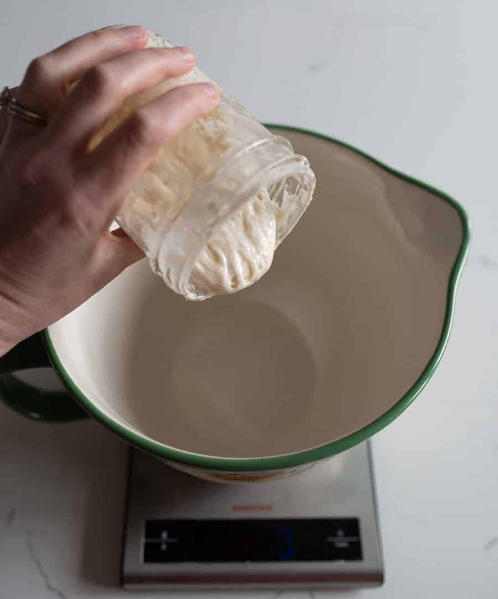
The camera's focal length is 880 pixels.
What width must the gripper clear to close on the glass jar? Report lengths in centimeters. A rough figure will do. 9
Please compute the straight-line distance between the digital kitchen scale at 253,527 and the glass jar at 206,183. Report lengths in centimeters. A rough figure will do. 22
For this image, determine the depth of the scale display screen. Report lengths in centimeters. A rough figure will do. 52
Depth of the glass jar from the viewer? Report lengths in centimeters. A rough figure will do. 43
